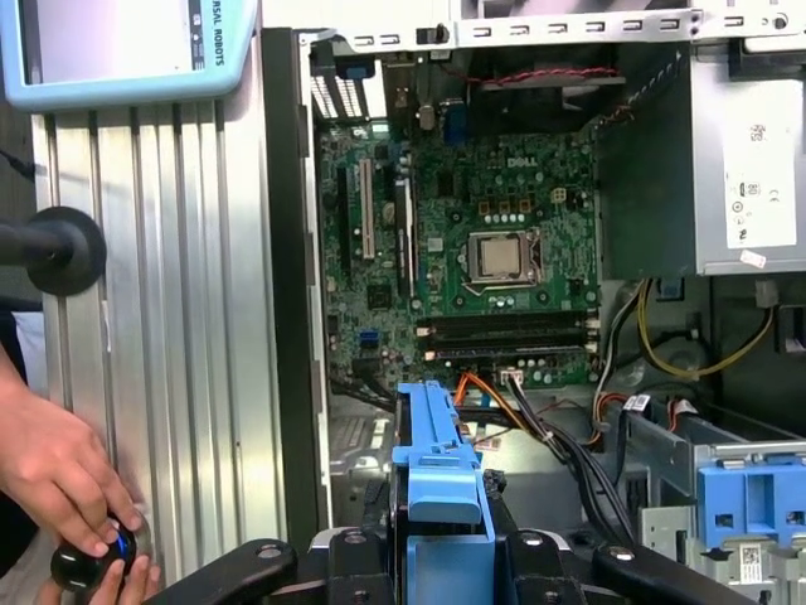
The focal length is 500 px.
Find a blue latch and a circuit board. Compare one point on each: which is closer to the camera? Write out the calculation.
Blue latch: pixel (757, 498), depth ≈ 30.0 cm
Circuit board: pixel (499, 208), depth ≈ 43.6 cm
Compare the depths: 30.0 < 43.6
Closer to the camera: blue latch
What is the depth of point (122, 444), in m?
0.471
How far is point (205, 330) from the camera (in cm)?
46.8
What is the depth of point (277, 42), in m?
0.288
